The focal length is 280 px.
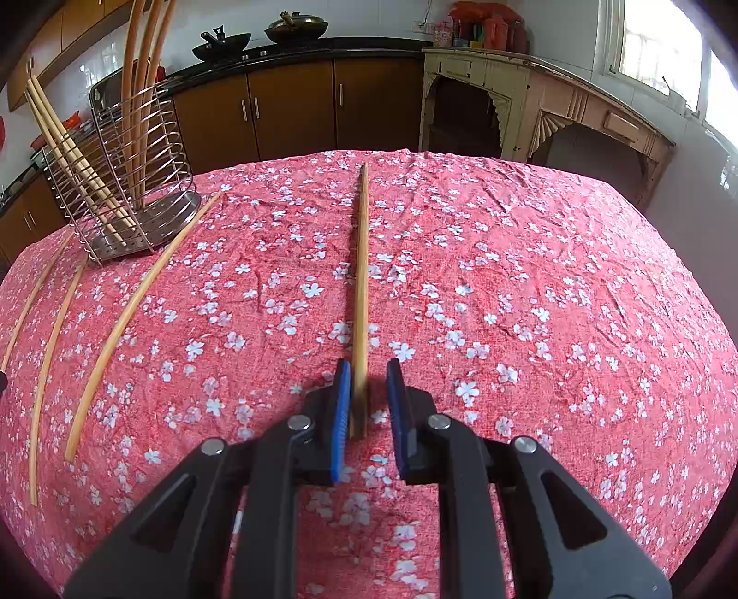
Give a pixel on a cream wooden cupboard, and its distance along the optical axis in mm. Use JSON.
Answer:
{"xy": [530, 110], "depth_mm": 438}

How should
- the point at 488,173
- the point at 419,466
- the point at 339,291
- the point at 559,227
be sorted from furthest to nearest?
the point at 488,173, the point at 559,227, the point at 339,291, the point at 419,466

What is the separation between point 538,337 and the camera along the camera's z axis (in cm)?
14.2

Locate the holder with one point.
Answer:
(165, 217)

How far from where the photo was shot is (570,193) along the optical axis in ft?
0.933

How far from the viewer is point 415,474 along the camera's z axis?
0.215ft

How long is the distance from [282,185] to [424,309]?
184 millimetres

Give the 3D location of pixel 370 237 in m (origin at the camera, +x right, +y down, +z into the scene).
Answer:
(0.002, -0.044, 0.195)

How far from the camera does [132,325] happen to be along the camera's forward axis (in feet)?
0.459

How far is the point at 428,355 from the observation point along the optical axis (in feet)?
0.444

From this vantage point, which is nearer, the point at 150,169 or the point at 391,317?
the point at 391,317

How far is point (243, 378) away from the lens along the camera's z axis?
124mm

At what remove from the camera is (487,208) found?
22.9 centimetres

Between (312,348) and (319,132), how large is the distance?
128.3 centimetres

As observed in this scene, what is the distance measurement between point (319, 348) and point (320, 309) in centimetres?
2.4

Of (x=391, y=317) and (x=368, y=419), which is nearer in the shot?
(x=368, y=419)

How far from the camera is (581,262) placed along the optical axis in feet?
0.628

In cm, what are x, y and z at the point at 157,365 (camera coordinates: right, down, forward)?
(-11.8, 3.6, 12.4)

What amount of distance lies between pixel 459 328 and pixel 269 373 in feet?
0.327
